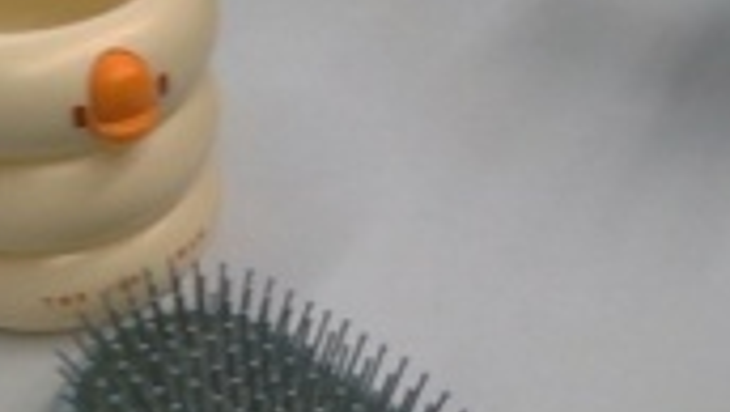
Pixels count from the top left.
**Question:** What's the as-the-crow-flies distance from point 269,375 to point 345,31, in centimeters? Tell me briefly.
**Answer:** 21.6 cm or so.

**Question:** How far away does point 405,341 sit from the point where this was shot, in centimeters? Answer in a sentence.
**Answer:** Its depth is about 28.3 cm.

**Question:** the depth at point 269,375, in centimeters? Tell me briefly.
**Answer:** Roughly 23.6 cm.

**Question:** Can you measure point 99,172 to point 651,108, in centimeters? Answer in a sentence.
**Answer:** That's roughly 24.8 cm.

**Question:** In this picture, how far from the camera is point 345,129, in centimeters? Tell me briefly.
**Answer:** Looks like 36.0 cm.

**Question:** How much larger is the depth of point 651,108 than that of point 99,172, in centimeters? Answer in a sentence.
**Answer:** Depth difference is 15.9 cm.

